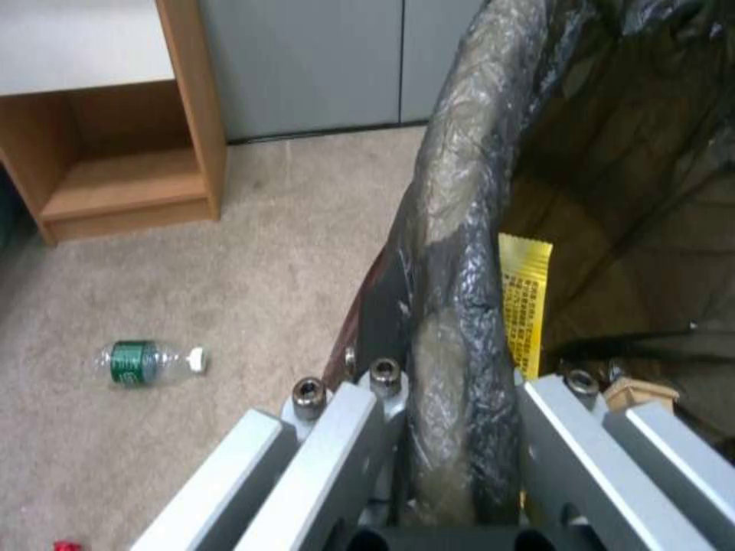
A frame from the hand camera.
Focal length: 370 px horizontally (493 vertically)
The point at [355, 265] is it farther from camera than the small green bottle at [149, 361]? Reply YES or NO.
YES
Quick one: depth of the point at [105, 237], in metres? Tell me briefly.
Depth: 0.889 meters.
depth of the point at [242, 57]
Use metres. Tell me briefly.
1.033 meters.
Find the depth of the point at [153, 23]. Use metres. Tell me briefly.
About 0.694 meters.
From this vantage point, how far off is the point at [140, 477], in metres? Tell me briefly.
0.556 meters.
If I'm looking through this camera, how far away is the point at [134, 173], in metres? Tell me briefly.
0.938 meters.
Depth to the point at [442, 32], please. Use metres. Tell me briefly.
It's 1.076 meters away.
